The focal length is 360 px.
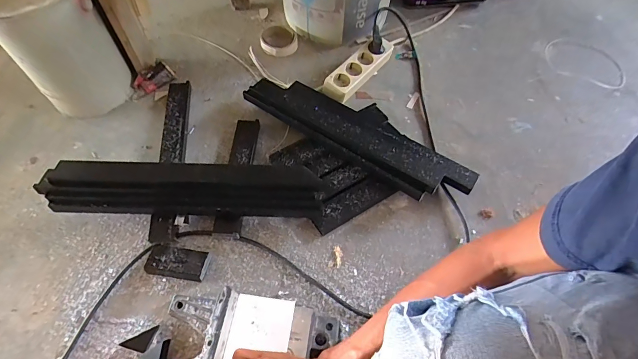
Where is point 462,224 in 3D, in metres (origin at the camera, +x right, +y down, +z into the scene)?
(0.254, 0.080, 0.642)

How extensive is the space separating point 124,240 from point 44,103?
40.2 centimetres

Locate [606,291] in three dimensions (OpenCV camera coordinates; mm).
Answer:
(203, 79, 256)

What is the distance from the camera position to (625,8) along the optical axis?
93.8 centimetres

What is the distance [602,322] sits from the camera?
22.2cm

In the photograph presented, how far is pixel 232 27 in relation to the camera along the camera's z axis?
0.917m

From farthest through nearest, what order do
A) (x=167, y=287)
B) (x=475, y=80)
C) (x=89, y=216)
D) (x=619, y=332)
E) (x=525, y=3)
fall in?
(x=525, y=3)
(x=475, y=80)
(x=89, y=216)
(x=167, y=287)
(x=619, y=332)

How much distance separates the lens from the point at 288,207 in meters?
0.610

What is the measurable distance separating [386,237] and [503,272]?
0.270 m

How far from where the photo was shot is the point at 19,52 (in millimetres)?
621

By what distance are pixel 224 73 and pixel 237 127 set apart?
0.562 feet

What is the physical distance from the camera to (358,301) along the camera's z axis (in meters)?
0.573

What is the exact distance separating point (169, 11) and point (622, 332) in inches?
40.82

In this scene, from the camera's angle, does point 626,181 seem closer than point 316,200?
Yes

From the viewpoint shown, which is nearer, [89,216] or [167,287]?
[167,287]

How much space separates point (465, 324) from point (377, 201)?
1.474ft

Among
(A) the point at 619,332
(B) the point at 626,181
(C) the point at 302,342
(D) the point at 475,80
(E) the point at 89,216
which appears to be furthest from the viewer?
(D) the point at 475,80

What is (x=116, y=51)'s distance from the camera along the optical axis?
0.730 m

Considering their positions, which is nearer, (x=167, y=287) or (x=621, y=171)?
(x=621, y=171)

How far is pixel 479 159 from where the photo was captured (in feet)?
2.344

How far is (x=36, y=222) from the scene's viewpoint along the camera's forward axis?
633 mm

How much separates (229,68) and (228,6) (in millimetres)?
245

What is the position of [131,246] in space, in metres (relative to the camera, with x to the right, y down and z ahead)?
(-0.317, 0.112, 0.614)
